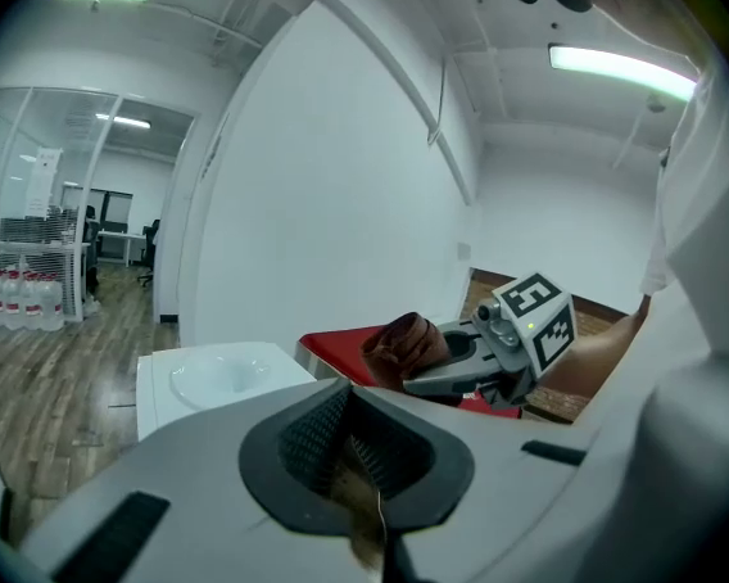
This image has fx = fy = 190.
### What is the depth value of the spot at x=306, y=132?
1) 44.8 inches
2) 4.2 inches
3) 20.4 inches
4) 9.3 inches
3

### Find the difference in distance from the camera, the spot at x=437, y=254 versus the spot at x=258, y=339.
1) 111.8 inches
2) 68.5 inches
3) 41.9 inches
3

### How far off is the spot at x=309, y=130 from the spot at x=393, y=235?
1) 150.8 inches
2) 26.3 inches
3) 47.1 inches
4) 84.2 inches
2

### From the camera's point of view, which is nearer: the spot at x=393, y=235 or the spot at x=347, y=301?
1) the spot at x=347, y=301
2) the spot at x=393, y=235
1

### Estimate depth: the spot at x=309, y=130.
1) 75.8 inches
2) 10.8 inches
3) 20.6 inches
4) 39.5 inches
3

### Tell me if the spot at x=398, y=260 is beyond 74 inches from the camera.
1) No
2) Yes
1

